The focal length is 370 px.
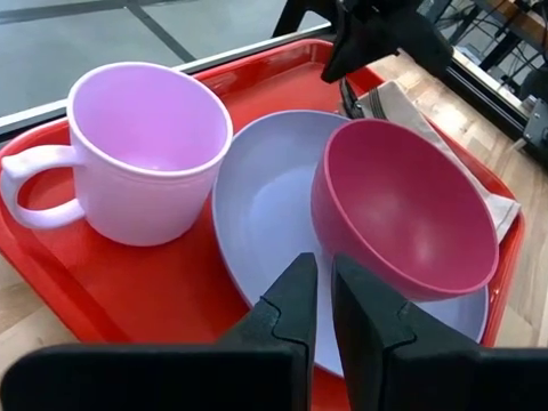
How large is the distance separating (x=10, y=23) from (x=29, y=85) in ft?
1.16

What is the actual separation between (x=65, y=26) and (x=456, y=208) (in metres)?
1.81

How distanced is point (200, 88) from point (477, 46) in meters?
3.00

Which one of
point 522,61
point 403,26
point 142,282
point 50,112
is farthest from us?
point 522,61

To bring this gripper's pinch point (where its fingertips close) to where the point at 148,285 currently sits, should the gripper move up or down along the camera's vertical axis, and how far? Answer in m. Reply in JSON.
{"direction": "down", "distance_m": 0.033}

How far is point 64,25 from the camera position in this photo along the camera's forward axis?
1.60 meters

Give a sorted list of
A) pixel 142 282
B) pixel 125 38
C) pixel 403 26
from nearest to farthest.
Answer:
pixel 142 282 → pixel 403 26 → pixel 125 38

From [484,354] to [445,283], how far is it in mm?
257

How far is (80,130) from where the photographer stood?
0.672 feet

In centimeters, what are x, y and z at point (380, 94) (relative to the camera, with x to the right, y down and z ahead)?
(13.2, -13.7, 45.1)

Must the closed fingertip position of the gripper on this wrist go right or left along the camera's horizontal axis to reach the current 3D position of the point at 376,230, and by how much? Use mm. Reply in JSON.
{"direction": "right", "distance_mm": 74}

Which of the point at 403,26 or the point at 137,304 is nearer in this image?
the point at 137,304

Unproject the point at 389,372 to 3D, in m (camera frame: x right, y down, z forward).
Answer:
(0.020, 0.029, 0.063)

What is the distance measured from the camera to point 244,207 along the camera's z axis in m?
0.31

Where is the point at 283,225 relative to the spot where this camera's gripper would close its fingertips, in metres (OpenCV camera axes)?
(-0.007, -0.003, 0.205)

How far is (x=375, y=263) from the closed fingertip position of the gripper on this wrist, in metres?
0.12

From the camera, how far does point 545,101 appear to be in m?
0.68

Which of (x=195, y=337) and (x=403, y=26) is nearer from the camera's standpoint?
(x=195, y=337)

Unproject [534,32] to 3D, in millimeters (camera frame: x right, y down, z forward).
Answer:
(943, -625, 1283)

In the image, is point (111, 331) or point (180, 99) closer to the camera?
point (111, 331)

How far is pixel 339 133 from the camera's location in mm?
274

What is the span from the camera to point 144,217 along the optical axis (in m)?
0.22

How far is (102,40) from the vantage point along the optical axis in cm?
162.9

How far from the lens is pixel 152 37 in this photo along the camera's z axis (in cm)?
176.7

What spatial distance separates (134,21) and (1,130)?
1800 millimetres

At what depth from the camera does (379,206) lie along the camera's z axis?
327mm

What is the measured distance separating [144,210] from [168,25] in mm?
1937
